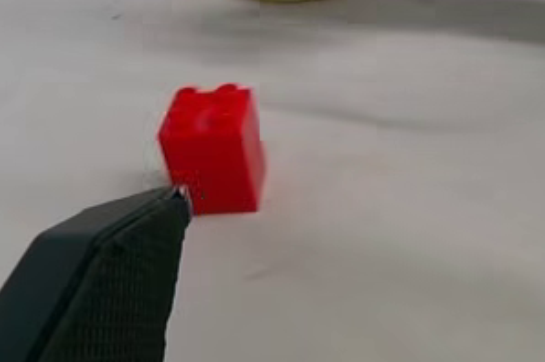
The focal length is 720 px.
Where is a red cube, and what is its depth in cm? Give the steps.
Pixel: (213, 147)
Endpoints: (207, 92), (217, 212)
Size in pixels = √((217 - 207)² + (212 - 92)²) = 120 px
Physical size ≈ 4.6 cm
Depth = focal length × physical size / size in pixels = 720 × 4.6 / 120 = 27.6 cm
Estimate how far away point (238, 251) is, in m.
0.27
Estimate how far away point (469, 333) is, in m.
0.23
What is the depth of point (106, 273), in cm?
7.3
